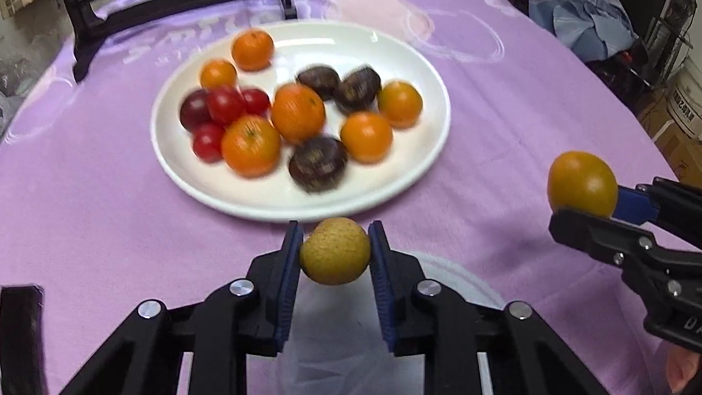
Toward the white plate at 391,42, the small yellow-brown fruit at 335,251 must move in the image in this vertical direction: up.
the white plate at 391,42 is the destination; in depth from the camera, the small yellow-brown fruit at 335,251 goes farther
